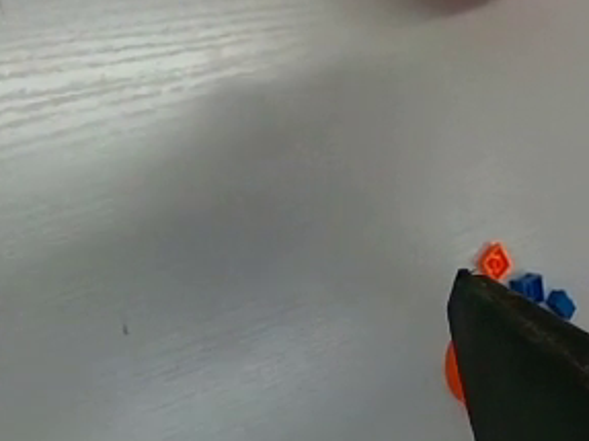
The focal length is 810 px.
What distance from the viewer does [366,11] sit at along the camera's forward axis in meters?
0.37

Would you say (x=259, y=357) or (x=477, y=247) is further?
(x=477, y=247)

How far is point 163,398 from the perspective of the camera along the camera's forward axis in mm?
324

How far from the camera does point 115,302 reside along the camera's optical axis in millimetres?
310

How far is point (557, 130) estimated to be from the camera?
1.499 ft

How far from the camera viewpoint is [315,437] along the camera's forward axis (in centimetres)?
36.9

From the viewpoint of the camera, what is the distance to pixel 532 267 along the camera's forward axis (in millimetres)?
451

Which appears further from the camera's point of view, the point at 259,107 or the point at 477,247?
the point at 477,247

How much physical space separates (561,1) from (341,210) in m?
0.19

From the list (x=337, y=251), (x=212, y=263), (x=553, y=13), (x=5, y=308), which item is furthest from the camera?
(x=553, y=13)

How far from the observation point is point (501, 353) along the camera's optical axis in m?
0.12

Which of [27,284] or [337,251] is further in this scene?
[337,251]

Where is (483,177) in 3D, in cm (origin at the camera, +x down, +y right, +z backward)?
(-2.3, 9.8, -42.4)

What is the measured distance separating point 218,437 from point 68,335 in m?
0.08

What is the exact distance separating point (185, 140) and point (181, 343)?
83 mm

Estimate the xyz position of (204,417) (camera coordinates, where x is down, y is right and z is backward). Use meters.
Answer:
(0.082, -0.038, -0.336)

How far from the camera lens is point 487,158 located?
426 mm

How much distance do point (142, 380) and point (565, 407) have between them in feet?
0.79

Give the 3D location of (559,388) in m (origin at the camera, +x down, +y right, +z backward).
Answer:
(0.020, 0.032, -0.100)

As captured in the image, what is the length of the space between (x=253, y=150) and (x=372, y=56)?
80mm

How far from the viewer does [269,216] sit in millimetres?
349

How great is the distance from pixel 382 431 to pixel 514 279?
4.49 inches

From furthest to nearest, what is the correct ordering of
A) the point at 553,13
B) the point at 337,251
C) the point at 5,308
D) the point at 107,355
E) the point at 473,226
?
the point at 553,13 → the point at 473,226 → the point at 337,251 → the point at 107,355 → the point at 5,308
